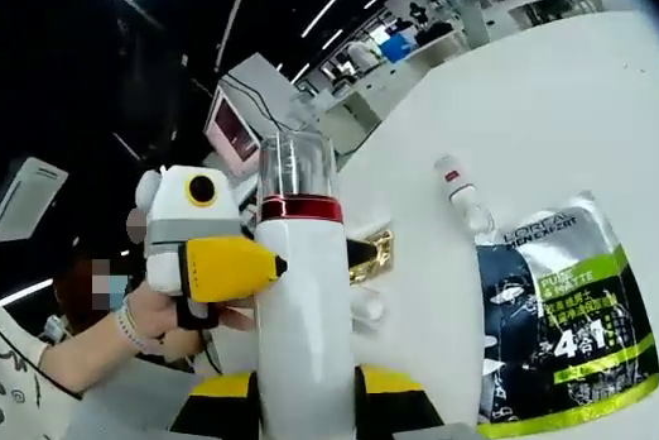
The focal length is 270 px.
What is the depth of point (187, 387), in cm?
30.9
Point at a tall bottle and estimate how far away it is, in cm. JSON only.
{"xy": [302, 314], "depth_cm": 9.5}
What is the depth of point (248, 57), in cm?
380.6
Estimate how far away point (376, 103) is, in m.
2.506
